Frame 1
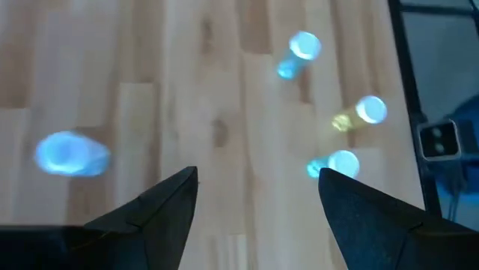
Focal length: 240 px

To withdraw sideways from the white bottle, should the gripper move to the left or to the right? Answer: right
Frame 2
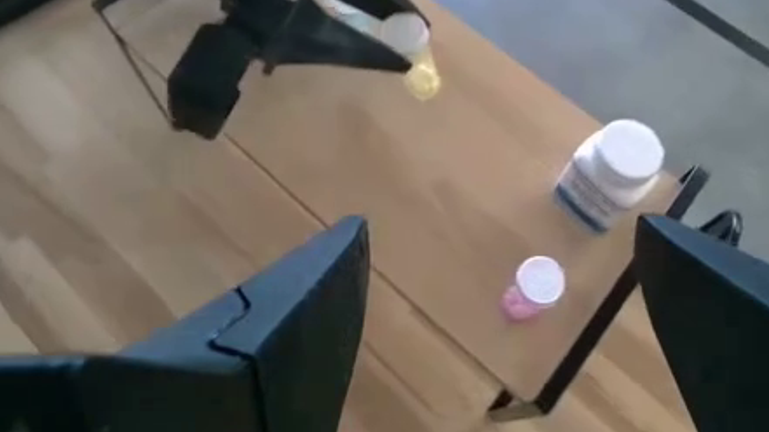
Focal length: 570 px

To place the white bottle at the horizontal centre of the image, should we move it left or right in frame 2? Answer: left
